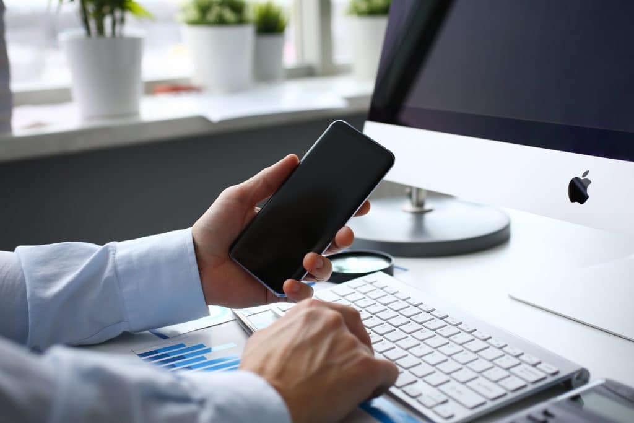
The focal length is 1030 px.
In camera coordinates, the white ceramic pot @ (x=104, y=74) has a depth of 1.68 meters.
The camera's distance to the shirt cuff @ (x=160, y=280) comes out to 1.04 meters.
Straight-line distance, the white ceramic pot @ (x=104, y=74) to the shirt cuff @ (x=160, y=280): 0.73 meters.
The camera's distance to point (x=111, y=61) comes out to 1.67 meters.
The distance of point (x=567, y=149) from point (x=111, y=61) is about 0.90 meters.
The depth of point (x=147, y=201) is 1.83 meters.
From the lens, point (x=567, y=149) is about 1.01 meters away.
